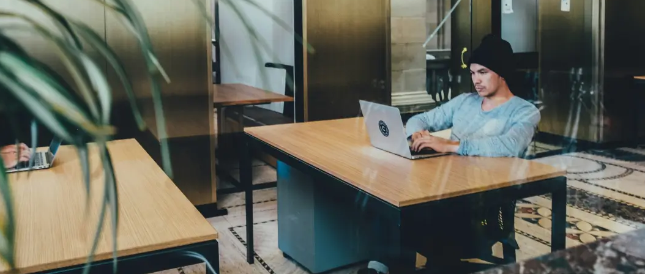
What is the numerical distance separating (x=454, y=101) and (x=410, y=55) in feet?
6.00

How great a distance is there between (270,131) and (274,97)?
76cm

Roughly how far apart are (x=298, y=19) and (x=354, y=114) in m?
0.64

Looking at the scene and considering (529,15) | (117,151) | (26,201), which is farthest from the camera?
(529,15)

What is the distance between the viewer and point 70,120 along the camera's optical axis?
1.42 ft

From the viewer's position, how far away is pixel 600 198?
3.34 metres

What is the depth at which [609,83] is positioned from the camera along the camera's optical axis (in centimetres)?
477

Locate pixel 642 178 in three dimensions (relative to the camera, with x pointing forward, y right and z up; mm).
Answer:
(3734, 1912, -250)

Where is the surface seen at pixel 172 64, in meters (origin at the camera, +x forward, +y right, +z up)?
(3.03, -0.72, 0.35)

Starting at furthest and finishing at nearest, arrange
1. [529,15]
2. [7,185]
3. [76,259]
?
1. [529,15]
2. [76,259]
3. [7,185]

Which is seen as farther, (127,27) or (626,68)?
(626,68)

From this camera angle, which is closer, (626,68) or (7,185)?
(7,185)

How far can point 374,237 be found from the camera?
2279 millimetres

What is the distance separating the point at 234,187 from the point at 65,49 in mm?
3210

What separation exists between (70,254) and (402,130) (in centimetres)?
105

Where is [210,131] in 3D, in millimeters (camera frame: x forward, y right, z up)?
(3211, -571, 26)

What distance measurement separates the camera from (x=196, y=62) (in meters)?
3.08

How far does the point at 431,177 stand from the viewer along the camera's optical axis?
1.65 meters

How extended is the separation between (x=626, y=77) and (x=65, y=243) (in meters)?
4.66

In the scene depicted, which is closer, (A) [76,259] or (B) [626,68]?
(A) [76,259]

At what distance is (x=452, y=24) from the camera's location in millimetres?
4330

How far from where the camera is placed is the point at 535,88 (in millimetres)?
4867

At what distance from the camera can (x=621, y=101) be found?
483cm
